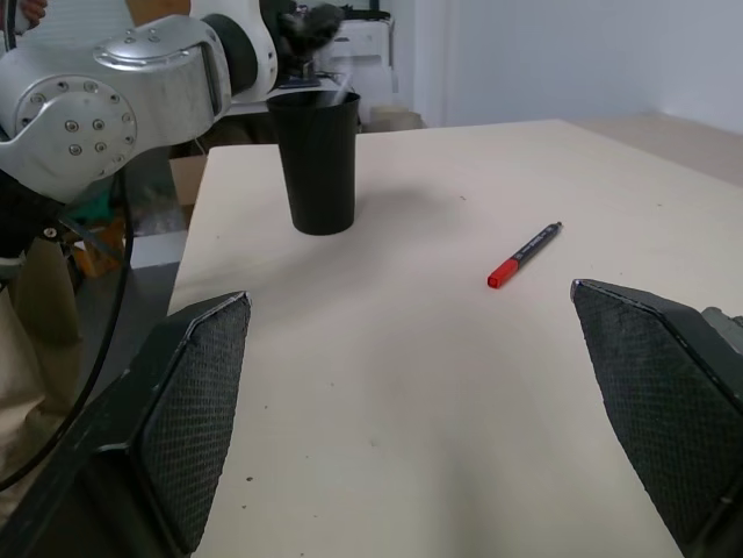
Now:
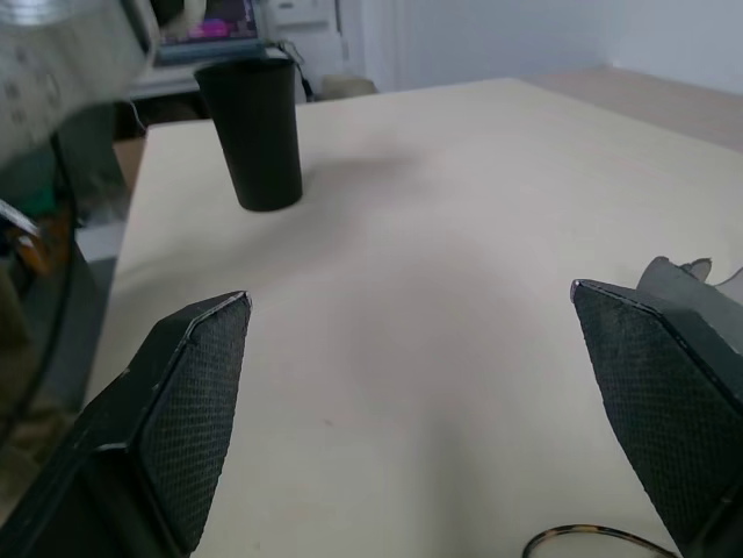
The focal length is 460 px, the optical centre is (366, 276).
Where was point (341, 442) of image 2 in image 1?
[387, 463]
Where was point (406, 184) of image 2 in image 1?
[455, 218]
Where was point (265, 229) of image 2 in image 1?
[317, 251]
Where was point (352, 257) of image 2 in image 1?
[401, 285]
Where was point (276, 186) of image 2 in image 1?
[331, 211]
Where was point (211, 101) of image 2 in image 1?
[280, 129]
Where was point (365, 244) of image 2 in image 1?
[413, 274]
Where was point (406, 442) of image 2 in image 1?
[451, 469]
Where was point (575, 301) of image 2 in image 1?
on the gripper
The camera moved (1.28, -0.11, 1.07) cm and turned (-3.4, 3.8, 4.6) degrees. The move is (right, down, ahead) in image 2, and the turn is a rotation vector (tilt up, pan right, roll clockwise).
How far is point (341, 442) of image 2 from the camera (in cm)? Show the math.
Same point in image 1: (387, 463)
Lens distortion: small
With the camera's turn undone = (387, 463) rotated by (3.4, -3.8, -4.6) degrees = (370, 431)
Parallax in x = 370 - 341 = 29 px
Pixels from centre = 370 - 366 = 4 px
Depth = (focal length * move right - pixels from centre * move ahead) / parallax = (460 * 1.28 - 4 * 1.07) / 29 = (588.8 - 4.28) / 29 = 584.52 / 29 = 20.2 cm
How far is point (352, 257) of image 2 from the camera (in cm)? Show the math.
Same point in image 1: (401, 285)
Lens distortion: small
With the camera's turn undone = (401, 285) rotated by (3.4, -3.8, -4.6) degrees = (370, 256)
Parallax in x = 370 - 352 = 18 px
Pixels from centre = 370 - 366 = 4 px
Depth = (focal length * move right - pixels from centre * move ahead) / parallax = (460 * 1.28 - 4 * 1.07) / 18 = (588.8 - 4.28) / 18 = 584.52 / 18 = 32.5 cm
